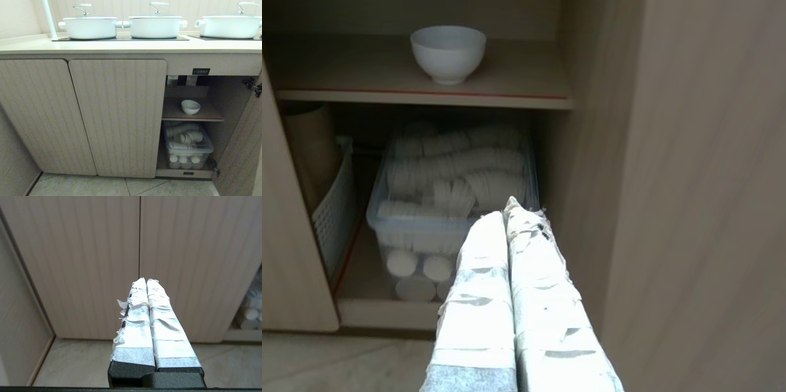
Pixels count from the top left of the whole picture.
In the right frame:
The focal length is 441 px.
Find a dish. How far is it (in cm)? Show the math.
Pixel: (448, 53)
Opposite edges: (413, 54), (484, 54)
Apparent span = 484 − 413 = 71 px
Physical span ≈ 10.4 cm
Depth = focal length × physical span / apparent span = 441 × 10.4 / 71 = 64.6 cm
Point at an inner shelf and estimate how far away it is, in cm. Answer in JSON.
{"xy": [359, 75], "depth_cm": 70.0}
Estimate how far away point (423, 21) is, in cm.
83.8
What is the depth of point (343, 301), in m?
0.845
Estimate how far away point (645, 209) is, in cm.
40.6
